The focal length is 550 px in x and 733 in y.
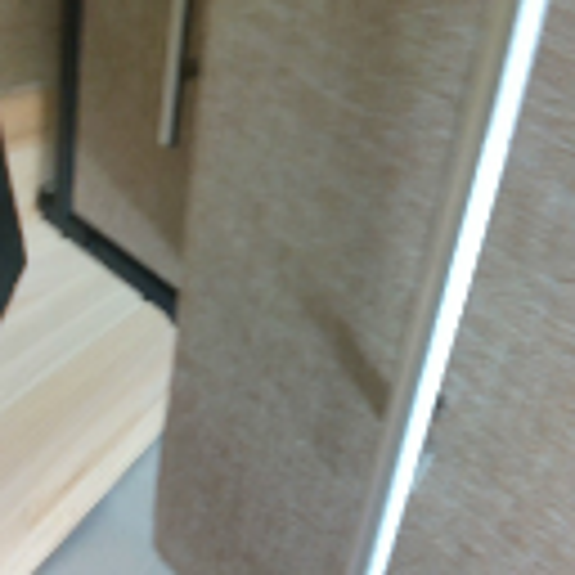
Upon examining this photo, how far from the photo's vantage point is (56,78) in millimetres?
445

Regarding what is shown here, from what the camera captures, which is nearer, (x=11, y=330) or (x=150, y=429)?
(x=11, y=330)

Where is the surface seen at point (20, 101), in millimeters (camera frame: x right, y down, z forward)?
(-202, -104, 422)

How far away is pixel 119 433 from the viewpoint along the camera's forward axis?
0.70 meters

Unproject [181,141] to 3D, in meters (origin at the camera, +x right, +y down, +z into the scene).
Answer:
(-0.074, -0.075, 0.385)

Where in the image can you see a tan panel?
(339, 294)

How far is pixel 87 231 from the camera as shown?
17.41 inches

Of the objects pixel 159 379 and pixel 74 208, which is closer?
pixel 74 208

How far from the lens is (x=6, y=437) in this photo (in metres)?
0.52

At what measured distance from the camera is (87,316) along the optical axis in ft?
1.88

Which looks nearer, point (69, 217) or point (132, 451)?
point (69, 217)

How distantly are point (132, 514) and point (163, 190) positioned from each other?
40.1cm

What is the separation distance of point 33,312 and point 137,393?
23.1 cm

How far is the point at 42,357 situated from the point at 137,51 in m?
0.25

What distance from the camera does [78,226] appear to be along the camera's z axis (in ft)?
1.46

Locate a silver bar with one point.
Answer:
(172, 78)

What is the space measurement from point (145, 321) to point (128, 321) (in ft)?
0.12

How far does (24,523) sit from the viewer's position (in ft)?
1.89

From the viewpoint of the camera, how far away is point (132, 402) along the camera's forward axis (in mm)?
709
